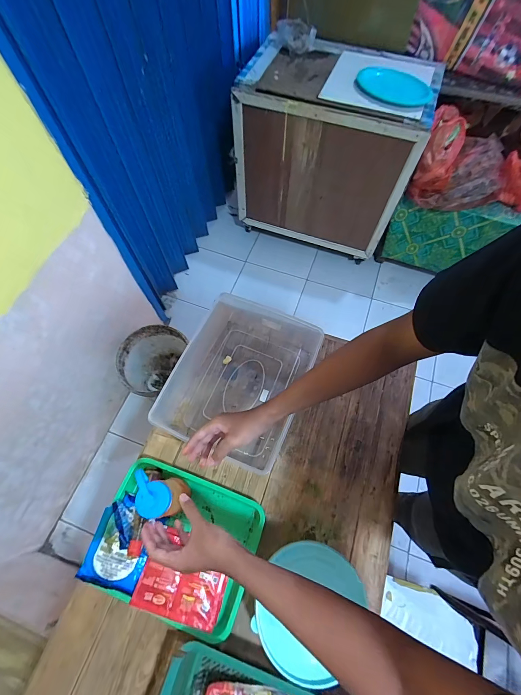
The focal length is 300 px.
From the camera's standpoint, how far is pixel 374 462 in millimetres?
710

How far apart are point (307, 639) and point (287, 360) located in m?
0.551

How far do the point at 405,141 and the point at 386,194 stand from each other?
0.879ft

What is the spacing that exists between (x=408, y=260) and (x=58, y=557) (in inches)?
89.19

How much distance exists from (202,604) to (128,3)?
5.425 feet

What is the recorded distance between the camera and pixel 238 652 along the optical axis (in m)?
0.569

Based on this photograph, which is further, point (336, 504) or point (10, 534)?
point (10, 534)

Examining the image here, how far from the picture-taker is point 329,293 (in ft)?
5.992

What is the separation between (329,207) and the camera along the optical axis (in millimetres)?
1533

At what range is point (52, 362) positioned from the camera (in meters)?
1.072

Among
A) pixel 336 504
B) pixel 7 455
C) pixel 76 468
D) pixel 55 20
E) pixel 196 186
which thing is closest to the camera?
pixel 336 504

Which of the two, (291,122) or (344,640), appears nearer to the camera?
(344,640)

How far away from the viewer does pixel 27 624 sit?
0.854m

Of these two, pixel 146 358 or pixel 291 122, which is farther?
pixel 146 358

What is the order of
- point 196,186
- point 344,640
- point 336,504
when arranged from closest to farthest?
1. point 344,640
2. point 336,504
3. point 196,186

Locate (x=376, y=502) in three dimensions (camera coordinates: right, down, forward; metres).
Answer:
(0.261, 0.350, 0.680)

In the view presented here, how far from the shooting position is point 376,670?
31.8 cm

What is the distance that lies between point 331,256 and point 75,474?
1.774 m

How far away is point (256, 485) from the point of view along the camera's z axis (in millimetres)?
695

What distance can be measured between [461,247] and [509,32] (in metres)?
0.808

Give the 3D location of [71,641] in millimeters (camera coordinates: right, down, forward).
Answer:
(-367, 571, 585)

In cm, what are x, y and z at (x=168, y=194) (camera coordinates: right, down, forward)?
(-46.5, -77.0, 151.9)

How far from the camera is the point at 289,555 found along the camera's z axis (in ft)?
1.789
